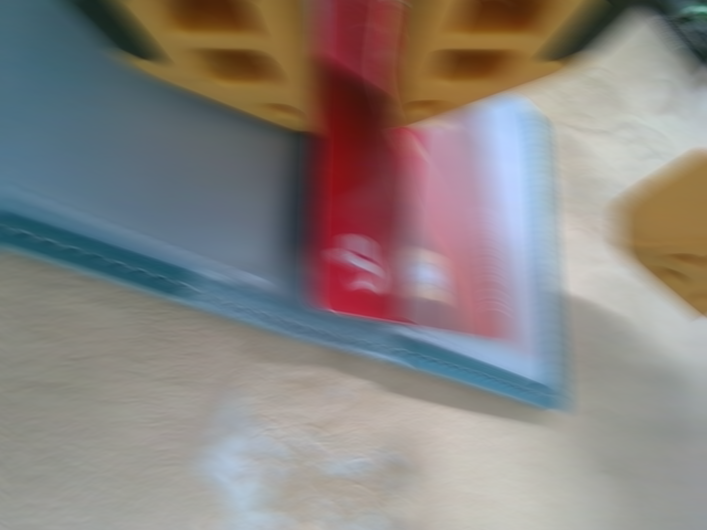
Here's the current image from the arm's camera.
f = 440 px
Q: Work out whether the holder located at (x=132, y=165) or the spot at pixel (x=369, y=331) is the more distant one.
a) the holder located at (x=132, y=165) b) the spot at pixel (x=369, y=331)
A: b
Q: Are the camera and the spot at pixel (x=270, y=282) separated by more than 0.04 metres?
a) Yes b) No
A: a
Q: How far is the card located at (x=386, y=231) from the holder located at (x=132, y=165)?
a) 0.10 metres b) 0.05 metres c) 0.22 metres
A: b
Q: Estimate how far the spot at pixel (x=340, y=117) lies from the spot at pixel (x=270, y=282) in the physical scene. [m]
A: 0.04 metres
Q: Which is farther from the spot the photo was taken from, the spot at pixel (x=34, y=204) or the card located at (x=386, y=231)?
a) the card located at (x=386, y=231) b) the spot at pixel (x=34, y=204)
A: a
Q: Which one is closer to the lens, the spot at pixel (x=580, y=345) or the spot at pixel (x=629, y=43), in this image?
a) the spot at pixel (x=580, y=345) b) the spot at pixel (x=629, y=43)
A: a
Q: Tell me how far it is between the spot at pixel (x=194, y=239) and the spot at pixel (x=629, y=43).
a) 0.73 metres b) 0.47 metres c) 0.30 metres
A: c
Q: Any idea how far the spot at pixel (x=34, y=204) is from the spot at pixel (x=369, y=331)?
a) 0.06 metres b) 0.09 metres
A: a
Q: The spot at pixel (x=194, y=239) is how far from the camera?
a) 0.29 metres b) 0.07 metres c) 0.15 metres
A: b
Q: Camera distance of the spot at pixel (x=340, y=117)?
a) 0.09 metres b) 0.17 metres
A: a
